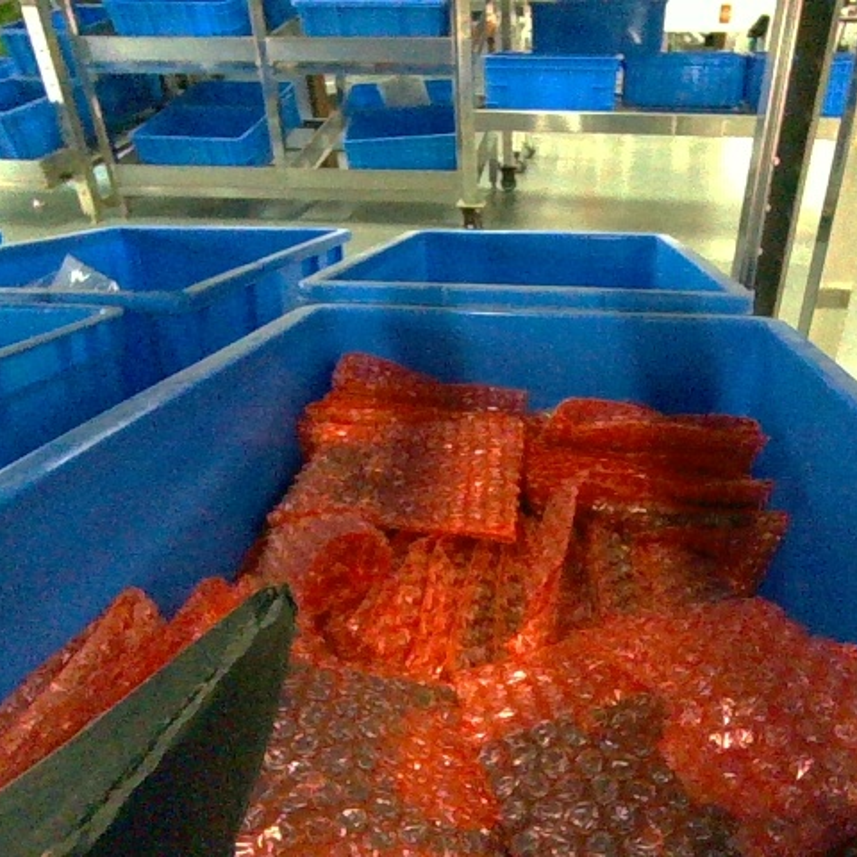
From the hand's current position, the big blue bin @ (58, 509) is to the left.
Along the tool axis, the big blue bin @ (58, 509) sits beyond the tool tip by 0.139 meters.
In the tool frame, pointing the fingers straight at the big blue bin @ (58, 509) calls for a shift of 0.181 meters left and 0.085 meters down.
